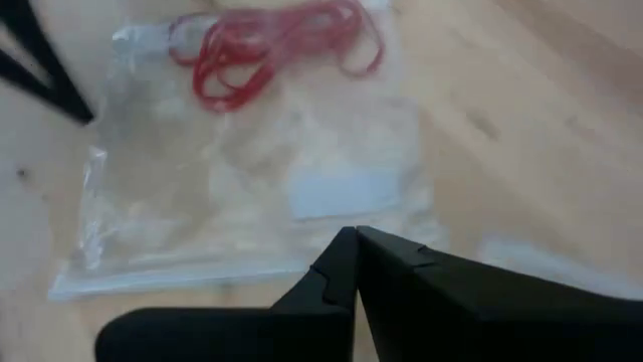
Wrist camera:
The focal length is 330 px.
**depth of the spot at pixel <580, 327>**
Looking through the camera, the spot at pixel <580, 327> is about 3.4cm away.

**How much further from the lens than the spot at pixel <522, 163> is the spot at pixel <81, 46>?**
The spot at pixel <81, 46> is farther from the camera than the spot at pixel <522, 163> by 7.0cm.

**From this vantage point, how far off is the spot at pixel <460, 159>?**
Seen from the camera, the spot at pixel <460, 159> lies at a depth of 13.7cm.

**Which is closest to the camera between the spot at pixel <443, 81> and the spot at pixel <428, 270>?**
Depth-wise, of the spot at pixel <443, 81> and the spot at pixel <428, 270>, the nearer is the spot at pixel <428, 270>.

